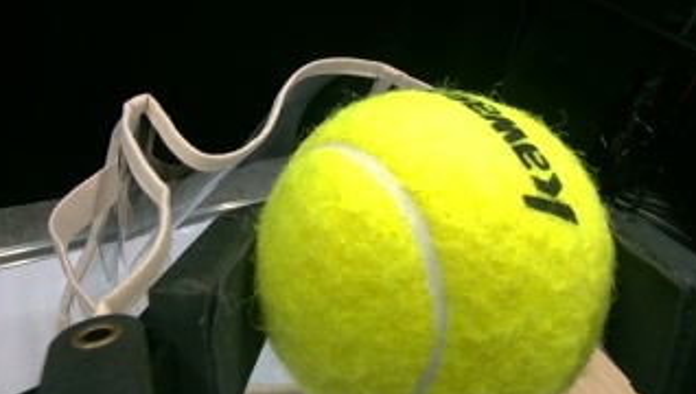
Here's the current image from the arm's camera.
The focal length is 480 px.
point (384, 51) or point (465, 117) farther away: Point (384, 51)
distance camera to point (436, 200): 2.5 inches
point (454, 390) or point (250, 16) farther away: Point (250, 16)
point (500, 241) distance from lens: 2.5 inches
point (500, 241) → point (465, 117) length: 0.8 inches
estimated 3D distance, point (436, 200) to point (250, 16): 47.0 inches
